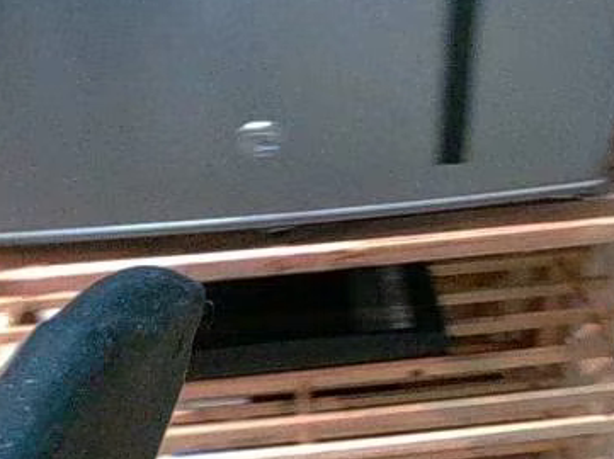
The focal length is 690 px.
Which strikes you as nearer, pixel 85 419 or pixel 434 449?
pixel 85 419

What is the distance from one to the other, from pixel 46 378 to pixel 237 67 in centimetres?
28.7

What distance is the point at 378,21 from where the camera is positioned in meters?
0.33

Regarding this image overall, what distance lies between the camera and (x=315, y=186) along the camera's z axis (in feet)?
1.23

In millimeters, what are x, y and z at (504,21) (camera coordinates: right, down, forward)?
(97, -103, 333)

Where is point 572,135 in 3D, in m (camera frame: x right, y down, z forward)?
(0.148, -0.053, 0.373)

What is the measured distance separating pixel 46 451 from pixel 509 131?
0.34 metres

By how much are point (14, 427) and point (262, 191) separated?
12.37 inches

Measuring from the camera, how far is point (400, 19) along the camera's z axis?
33.0cm

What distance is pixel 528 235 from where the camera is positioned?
383 mm

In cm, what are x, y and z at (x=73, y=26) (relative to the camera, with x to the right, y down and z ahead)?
(-10.8, -9.4, 33.1)

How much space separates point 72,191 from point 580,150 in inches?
11.05

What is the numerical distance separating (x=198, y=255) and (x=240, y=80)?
0.331 feet

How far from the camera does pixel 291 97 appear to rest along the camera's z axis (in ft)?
1.14

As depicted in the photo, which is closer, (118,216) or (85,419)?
(85,419)

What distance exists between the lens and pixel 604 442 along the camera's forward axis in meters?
0.62

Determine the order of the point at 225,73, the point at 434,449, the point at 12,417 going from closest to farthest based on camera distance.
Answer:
1. the point at 12,417
2. the point at 225,73
3. the point at 434,449

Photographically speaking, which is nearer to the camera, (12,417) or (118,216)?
(12,417)

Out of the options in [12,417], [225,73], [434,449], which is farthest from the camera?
[434,449]

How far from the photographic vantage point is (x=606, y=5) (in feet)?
1.10

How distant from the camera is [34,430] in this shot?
63 mm

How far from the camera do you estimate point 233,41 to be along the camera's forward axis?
13.15 inches

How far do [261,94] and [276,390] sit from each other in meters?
0.28
